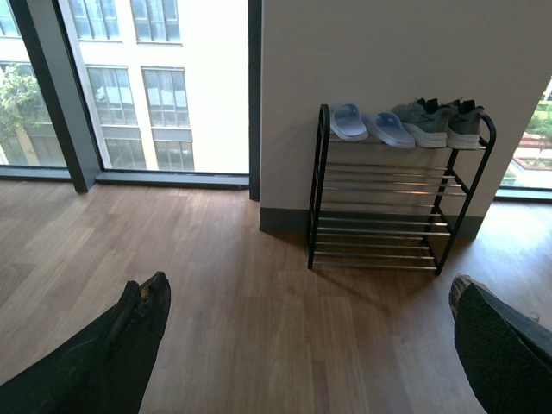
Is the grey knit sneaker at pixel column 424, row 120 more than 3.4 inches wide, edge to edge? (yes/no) yes
